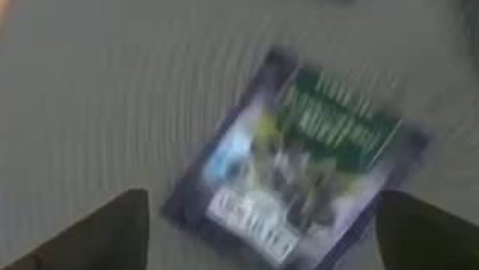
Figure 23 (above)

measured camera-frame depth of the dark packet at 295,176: 17.5 centimeters
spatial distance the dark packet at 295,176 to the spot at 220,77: 4.7 centimeters
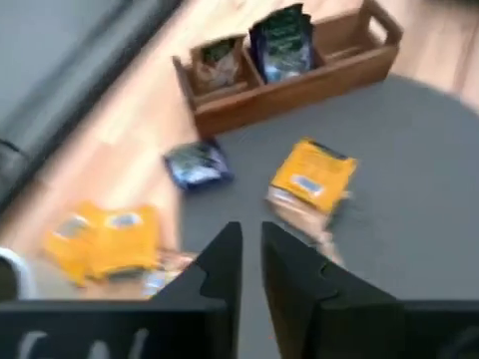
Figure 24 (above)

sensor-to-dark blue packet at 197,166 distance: 34.3 centimeters
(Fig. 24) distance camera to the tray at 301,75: 35.3 centimeters
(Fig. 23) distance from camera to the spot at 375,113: 17.5 centimeters
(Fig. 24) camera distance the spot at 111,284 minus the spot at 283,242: 22.0 centimeters
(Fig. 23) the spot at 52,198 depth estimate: 19.0 centimeters
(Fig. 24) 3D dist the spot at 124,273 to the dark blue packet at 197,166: 13.1 centimeters
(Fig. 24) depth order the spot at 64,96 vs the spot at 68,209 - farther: the spot at 64,96
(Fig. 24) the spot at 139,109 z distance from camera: 40.2 centimeters
